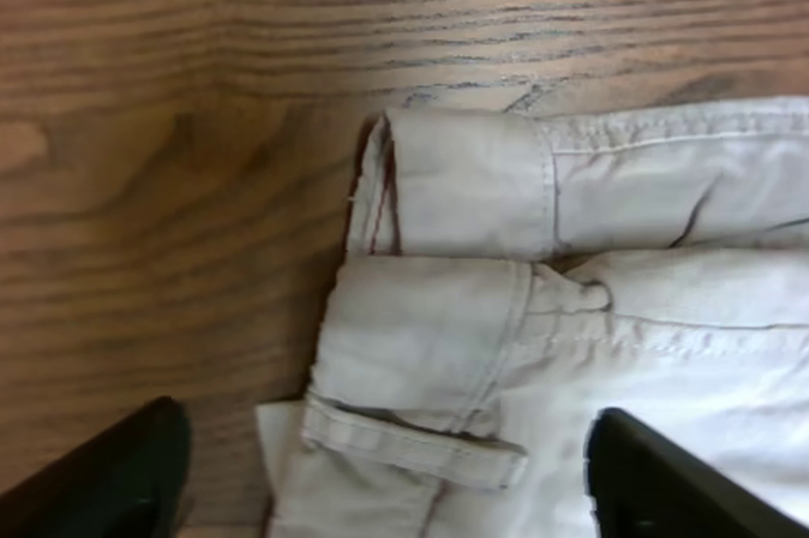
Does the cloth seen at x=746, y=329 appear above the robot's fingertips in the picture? yes
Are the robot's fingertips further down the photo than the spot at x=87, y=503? no
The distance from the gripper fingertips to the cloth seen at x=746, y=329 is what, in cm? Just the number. 10.8
